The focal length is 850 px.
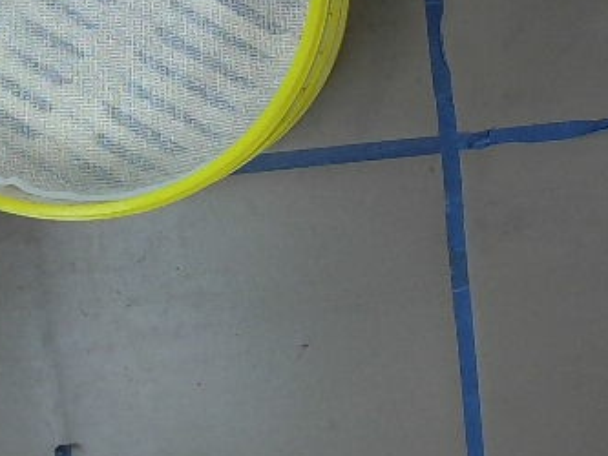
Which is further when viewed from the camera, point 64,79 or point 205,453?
point 205,453

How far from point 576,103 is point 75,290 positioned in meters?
0.304

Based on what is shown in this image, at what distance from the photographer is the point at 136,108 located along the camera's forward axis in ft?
1.282

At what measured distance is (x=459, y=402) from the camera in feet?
1.624

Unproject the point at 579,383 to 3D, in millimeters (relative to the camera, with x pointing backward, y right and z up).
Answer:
(-485, 160, -91)

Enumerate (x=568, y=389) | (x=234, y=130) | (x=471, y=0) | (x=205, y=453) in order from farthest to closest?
(x=205, y=453) → (x=568, y=389) → (x=471, y=0) → (x=234, y=130)

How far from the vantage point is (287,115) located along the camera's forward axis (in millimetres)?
370

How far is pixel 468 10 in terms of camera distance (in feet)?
1.469

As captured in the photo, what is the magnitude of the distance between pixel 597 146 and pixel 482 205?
0.233 ft

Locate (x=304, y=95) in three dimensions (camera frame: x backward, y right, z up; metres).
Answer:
(-0.386, 0.000, 0.060)

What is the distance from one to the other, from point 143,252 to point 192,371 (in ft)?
0.249

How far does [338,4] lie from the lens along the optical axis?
0.384m

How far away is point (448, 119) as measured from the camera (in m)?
0.461

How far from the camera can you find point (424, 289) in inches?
19.03

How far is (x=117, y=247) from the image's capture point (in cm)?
49.9

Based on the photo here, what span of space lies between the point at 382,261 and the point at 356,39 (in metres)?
0.126

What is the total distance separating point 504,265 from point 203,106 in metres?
0.197

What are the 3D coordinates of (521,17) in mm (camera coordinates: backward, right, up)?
(-445, 117, 114)

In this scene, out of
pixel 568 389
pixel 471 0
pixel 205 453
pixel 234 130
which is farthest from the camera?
pixel 205 453

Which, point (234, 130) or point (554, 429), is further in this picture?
point (554, 429)

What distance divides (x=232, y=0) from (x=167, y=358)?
0.744ft

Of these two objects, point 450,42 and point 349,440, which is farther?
point 349,440

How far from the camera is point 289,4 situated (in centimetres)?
37.2
